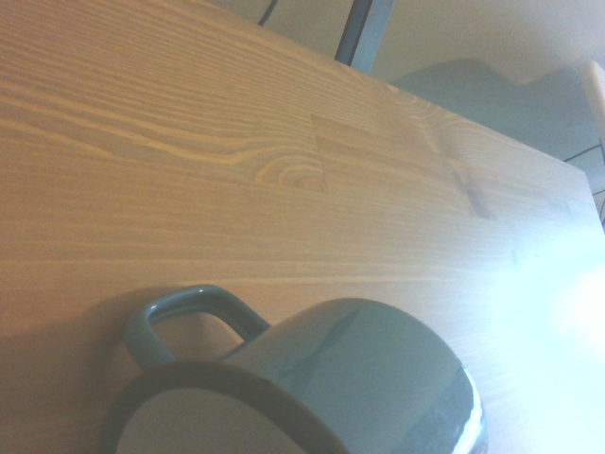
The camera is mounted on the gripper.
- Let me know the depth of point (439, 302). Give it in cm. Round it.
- Seen from the camera, point (439, 302) lies at a depth of 34 centimeters.
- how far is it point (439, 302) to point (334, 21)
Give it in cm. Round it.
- The distance of point (439, 302) from point (334, 21) is about 56 centimeters.
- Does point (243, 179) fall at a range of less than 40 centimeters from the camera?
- Yep.
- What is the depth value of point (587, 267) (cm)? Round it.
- Point (587, 267) is at a depth of 58 centimeters.
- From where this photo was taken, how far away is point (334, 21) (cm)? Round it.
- The camera sees point (334, 21) at a depth of 79 centimeters.
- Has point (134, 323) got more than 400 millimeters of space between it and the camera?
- Nope.
